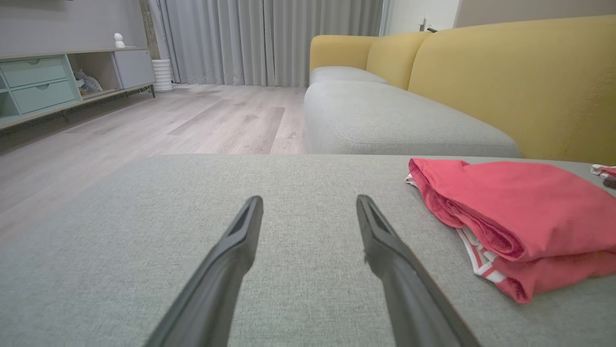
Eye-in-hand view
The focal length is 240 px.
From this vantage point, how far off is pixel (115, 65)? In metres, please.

roughly 1.97 m

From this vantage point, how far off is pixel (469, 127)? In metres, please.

roughly 0.68 m

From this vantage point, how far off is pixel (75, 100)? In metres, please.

roughly 1.59 m

